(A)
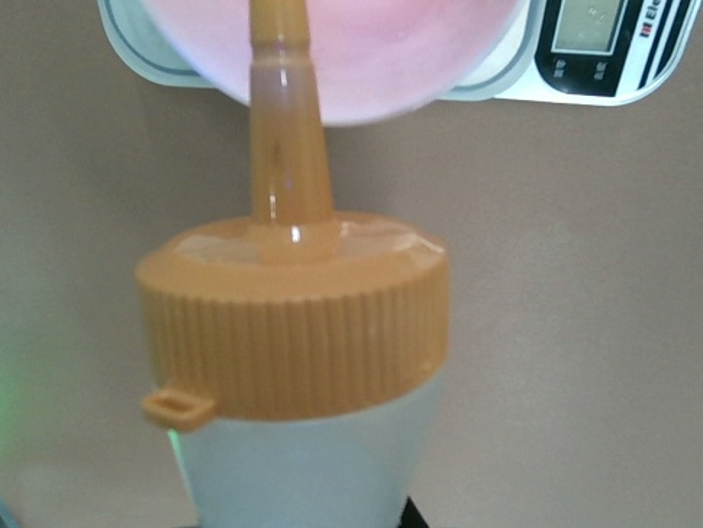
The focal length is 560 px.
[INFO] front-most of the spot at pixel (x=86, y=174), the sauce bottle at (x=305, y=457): sauce bottle at (x=305, y=457)
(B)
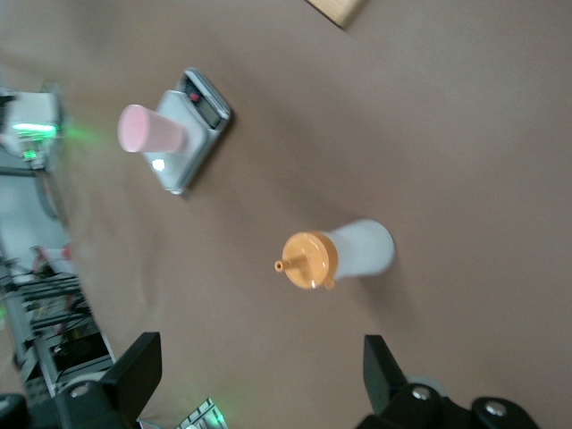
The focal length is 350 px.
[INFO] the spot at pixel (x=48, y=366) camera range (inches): 54
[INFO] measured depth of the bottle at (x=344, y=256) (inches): 13
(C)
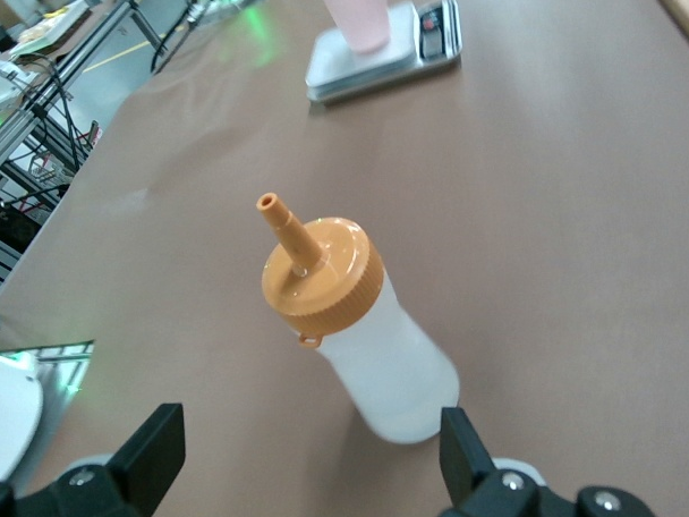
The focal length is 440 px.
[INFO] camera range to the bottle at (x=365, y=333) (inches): 8
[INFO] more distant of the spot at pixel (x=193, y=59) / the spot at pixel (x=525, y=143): spot at pixel (x=193, y=59)
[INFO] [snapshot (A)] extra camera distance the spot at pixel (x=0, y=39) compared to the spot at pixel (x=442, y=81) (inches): 2
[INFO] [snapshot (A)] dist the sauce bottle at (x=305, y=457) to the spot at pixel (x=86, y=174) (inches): 9
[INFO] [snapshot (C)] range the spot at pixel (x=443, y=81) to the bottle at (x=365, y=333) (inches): 16
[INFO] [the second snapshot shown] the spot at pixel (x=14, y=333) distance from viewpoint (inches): 52
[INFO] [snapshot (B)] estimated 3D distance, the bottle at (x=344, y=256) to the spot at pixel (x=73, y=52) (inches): 40
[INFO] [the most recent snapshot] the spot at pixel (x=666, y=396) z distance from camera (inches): 10
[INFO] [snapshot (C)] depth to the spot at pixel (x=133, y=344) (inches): 18
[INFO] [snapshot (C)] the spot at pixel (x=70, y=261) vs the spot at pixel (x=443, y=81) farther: spot at pixel (x=70, y=261)
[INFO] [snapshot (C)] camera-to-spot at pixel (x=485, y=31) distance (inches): 21
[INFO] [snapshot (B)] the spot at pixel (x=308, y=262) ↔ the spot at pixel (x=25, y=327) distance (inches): 61
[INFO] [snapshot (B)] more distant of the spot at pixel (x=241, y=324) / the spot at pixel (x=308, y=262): spot at pixel (x=241, y=324)
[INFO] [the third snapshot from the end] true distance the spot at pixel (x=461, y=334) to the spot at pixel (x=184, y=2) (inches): 8
